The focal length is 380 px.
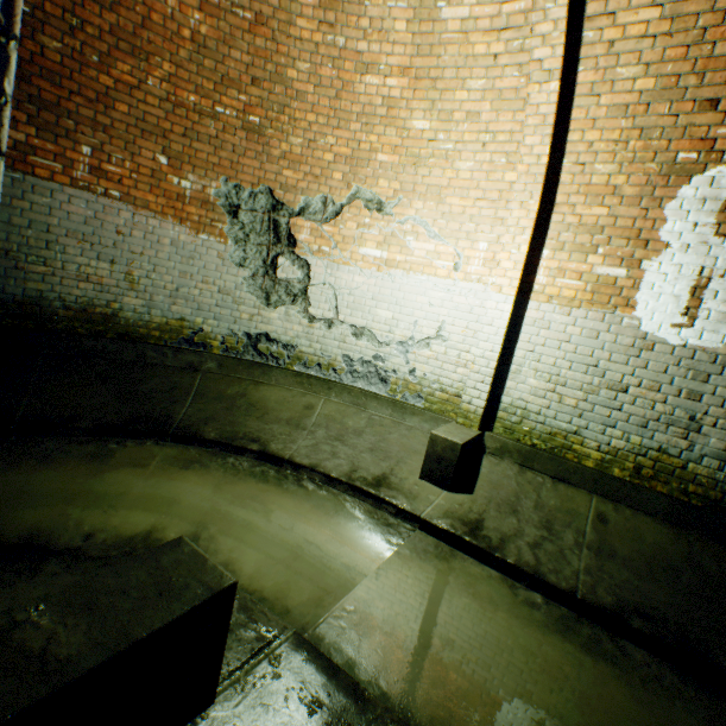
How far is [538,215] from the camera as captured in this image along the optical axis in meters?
4.03

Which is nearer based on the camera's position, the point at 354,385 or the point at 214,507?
the point at 214,507

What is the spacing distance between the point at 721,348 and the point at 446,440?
2584 mm

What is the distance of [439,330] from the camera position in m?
4.75

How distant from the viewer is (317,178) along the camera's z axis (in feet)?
16.1

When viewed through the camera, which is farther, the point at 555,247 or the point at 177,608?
the point at 555,247

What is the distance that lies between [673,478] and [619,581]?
4.19ft

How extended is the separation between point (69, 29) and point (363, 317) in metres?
4.12

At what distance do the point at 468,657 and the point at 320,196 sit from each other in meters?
4.91

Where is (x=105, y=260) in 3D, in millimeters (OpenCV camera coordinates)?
(-3119, -1237, 4636)

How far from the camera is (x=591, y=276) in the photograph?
153 inches

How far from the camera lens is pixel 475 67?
373cm

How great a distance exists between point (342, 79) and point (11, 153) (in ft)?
11.6

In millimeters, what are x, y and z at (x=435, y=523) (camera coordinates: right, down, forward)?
(632, 1397, 3297)

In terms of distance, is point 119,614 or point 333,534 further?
point 333,534

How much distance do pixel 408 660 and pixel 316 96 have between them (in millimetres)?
5301

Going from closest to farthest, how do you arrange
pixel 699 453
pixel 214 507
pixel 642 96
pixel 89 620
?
1. pixel 89 620
2. pixel 214 507
3. pixel 642 96
4. pixel 699 453

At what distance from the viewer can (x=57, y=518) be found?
8.28ft

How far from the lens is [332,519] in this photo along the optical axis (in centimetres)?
321

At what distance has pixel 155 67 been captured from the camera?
13.6ft

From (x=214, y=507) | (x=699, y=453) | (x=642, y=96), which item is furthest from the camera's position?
(x=699, y=453)

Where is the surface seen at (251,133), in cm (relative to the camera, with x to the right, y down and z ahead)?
(-137, -281, 470)

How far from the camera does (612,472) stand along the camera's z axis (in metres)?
3.84
